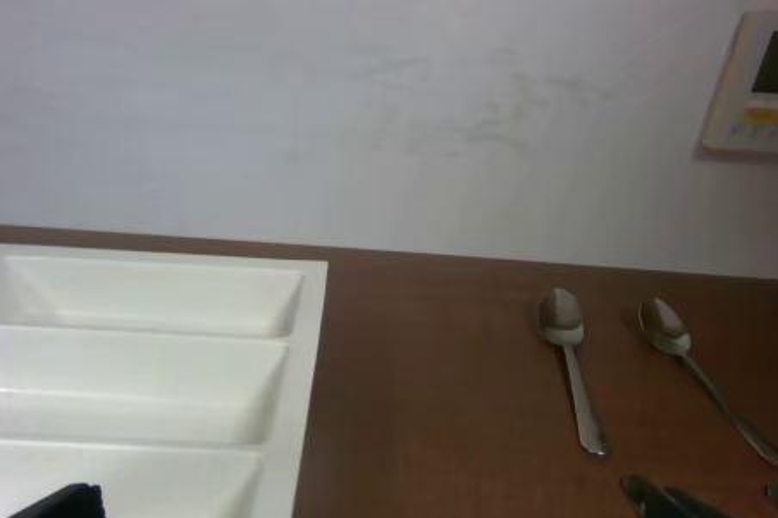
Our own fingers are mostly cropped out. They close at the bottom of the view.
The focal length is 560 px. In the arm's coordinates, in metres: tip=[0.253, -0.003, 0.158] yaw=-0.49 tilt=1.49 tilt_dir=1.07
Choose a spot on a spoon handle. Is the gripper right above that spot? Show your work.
Spoon handle: at (775, 456)
Spot straight below the gripper: below the picture
Error right in the picture: about 0.283 m
Error up in the picture: about 0.210 m
Picture right, in the arm's axes = (cos(yaw), sin(yaw)) = (cos(-0.49), sin(-0.49)) = (0.882, -0.471)
Picture up, in the arm's axes = (-sin(yaw), cos(yaw)) = (0.471, 0.882)
Move = error right * picture right + error up * picture up = 0.283 * (0.882, -0.471) + 0.210 * (0.471, 0.882) = (0.349, 0.052) m
New position = tip + move = (0.253, -0.003) + (0.349, 0.052) = (0.602, 0.049) m
Distance to move = sqrt(0.349^2 + 0.052^2) = 0.353 m
Lined up (within 0.02 m)? 0.353 >= 0.02, so no
